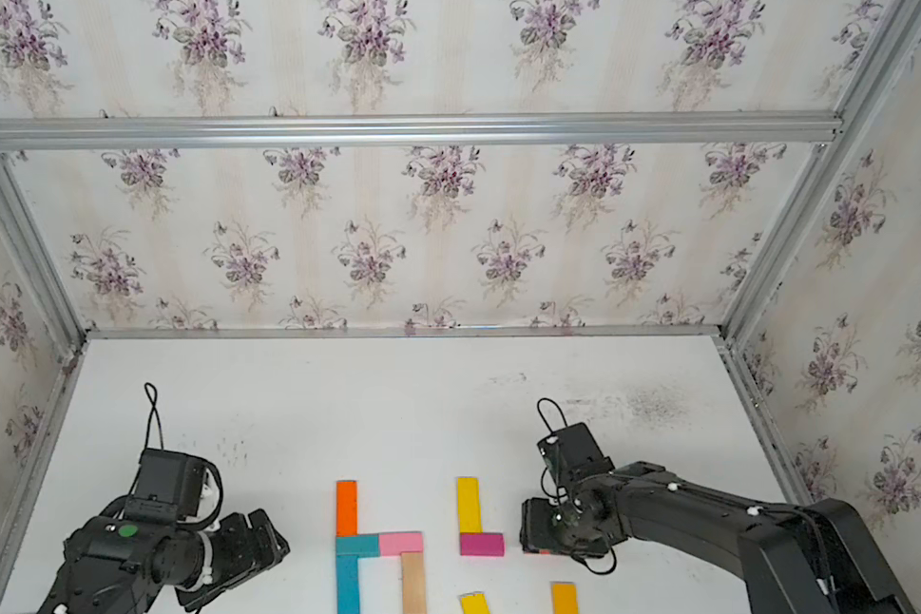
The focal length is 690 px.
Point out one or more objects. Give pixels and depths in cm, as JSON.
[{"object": "yellow short wooden block", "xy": [470, 494], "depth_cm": 101.2}, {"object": "orange wooden block", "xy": [347, 490], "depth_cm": 101.3}, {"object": "magenta wooden block", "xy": [470, 544], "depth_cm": 96.1}, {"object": "natural beige wooden block", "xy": [413, 566], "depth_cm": 93.9}]
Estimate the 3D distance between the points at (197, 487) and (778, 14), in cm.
91.3
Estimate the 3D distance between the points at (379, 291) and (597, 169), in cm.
40.1
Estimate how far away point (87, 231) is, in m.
1.10
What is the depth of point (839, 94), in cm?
94.9
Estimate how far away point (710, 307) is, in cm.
124.6
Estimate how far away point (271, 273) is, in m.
1.18
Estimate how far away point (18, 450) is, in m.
1.10
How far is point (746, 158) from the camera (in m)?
1.03
